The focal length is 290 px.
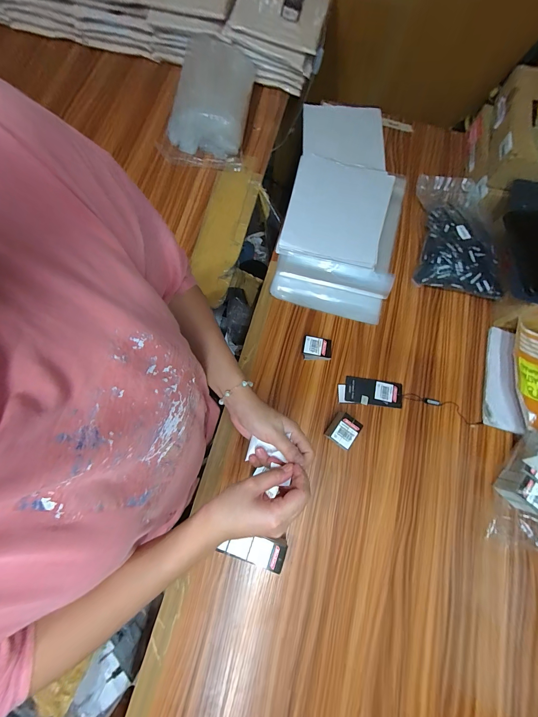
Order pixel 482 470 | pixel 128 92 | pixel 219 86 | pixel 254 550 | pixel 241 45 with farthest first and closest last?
pixel 128 92 → pixel 219 86 → pixel 241 45 → pixel 482 470 → pixel 254 550

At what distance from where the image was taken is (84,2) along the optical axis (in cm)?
71.9

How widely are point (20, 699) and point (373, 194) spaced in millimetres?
963

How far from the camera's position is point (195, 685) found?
16.79 inches

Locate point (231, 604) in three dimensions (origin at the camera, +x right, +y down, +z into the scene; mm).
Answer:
(-59, 388, 454)

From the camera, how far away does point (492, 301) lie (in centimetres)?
60.0

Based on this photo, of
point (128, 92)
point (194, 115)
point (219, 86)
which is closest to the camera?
point (194, 115)

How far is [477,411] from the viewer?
0.62m

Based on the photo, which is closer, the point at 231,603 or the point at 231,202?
the point at 231,603

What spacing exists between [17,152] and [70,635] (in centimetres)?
39.2

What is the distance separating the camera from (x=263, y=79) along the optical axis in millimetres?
763

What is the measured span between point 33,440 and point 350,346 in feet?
1.73

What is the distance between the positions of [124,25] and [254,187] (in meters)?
0.56

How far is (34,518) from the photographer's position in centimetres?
18.5

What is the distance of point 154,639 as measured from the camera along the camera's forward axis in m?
0.44

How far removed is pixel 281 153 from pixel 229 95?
1.432 ft

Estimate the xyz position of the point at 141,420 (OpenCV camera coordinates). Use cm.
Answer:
(-10.5, 5.1, 23.8)

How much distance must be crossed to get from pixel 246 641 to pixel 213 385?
1.310ft

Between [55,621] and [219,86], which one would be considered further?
[219,86]

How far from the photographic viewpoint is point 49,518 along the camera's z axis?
19.2 cm

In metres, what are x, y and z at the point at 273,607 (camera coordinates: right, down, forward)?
(0.007, 0.392, 0.452)

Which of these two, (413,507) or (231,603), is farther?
(413,507)

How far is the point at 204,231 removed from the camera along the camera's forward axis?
67.9 cm
